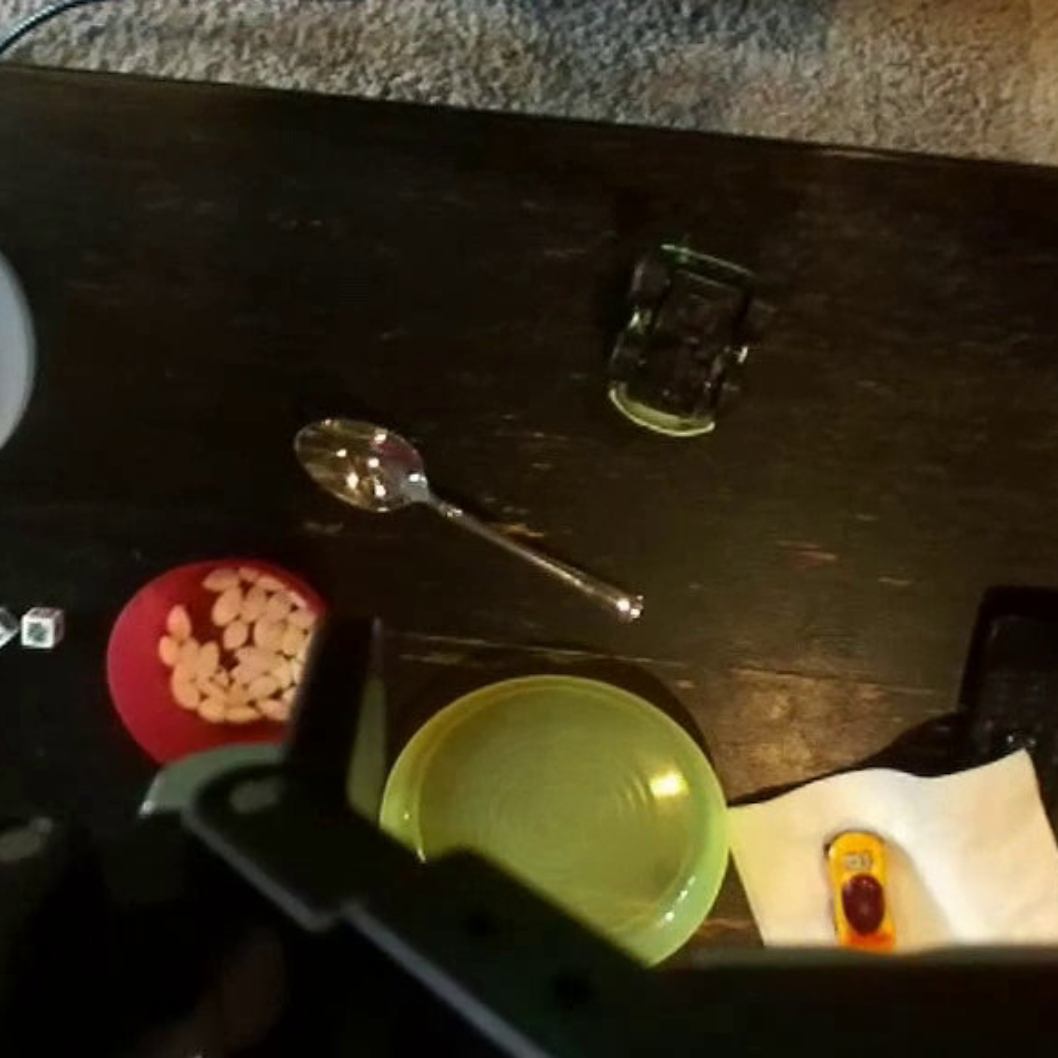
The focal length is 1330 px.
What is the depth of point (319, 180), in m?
0.65
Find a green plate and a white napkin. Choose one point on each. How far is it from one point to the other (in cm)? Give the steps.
Green plate: at (553, 778), depth ≈ 72.7 cm
White napkin: at (982, 891), depth ≈ 70.8 cm
Offset in the image plane ≈ 23.4 cm
Depth offset = 72.7 - 70.8 = 1.9 cm
Distance = √(offset in the image plane² + depth offset²) = √(23.4² + 1.9²) = 23.5 cm
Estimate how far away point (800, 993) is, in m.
0.09
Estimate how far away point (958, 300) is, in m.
0.64
